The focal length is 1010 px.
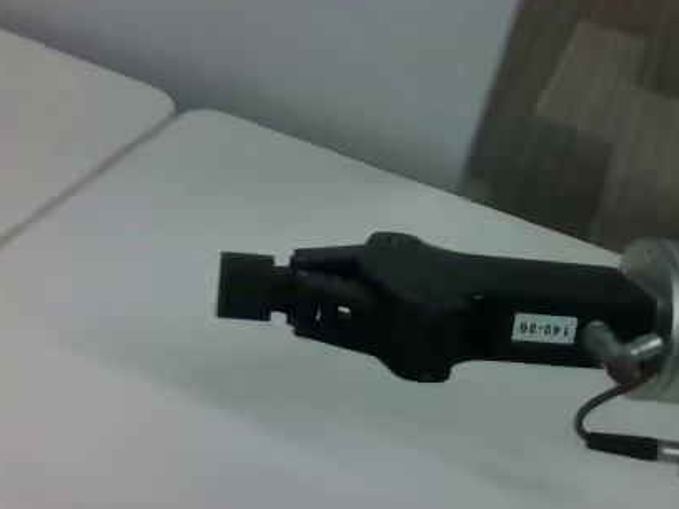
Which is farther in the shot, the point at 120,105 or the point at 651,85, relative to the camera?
the point at 651,85

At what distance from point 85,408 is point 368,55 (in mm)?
341

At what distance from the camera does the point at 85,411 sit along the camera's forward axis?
45.4cm

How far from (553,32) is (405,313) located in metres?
2.92

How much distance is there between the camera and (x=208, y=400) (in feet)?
1.56

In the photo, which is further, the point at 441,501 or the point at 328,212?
the point at 328,212

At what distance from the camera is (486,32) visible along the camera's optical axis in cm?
66.0

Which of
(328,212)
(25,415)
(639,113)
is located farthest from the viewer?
(639,113)

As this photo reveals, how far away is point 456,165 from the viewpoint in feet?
2.34

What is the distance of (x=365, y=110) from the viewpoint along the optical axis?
716mm

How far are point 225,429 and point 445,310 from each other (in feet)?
0.53

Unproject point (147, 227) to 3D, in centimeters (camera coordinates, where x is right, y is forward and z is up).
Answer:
(-11.0, 58.4, 1.6)

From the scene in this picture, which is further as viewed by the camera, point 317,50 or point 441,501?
point 317,50

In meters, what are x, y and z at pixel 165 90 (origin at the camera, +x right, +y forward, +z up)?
(-0.129, 0.759, 0.122)

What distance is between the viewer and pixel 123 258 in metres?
0.55

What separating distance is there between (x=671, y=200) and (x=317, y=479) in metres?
2.07

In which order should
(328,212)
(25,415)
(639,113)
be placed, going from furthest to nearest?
(639,113) > (328,212) > (25,415)

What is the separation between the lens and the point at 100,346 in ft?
1.61

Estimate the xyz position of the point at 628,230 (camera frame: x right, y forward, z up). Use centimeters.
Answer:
(62.4, 219.5, 5.2)

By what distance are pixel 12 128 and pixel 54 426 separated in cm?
26.5

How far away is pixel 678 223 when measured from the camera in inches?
89.03

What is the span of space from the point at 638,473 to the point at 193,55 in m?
0.43

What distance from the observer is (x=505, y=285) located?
34.8 centimetres
